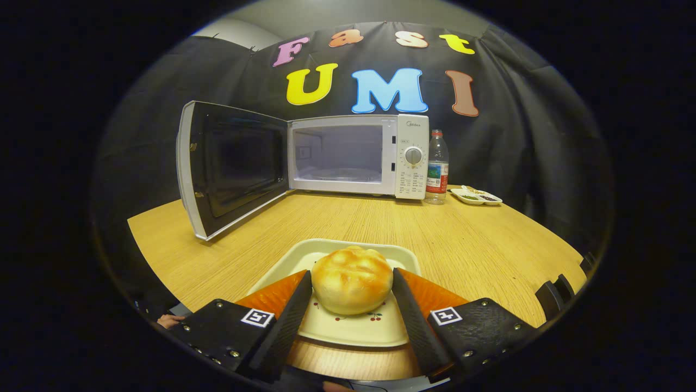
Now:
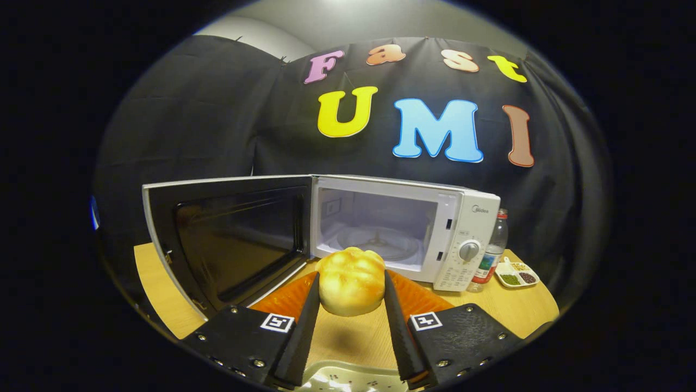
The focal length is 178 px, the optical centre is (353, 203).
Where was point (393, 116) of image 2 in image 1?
[351, 84]
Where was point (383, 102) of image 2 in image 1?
[343, 74]
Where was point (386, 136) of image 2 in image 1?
[346, 100]
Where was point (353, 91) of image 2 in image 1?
[317, 68]
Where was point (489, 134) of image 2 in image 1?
[434, 91]
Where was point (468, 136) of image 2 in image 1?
[414, 93]
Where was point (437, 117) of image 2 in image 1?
[387, 82]
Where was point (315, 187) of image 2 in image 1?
[290, 130]
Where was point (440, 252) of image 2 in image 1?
[393, 163]
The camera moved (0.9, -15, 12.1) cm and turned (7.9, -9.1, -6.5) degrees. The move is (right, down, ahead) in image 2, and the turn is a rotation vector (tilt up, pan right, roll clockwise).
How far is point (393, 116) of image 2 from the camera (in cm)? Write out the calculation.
Same point in image 1: (351, 84)
Lens distortion: too large to triangulate
Depth: about 63.1 cm
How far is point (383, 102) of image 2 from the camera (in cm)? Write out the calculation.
Same point in image 1: (343, 74)
Lens distortion: too large to triangulate
Depth: about 64.0 cm
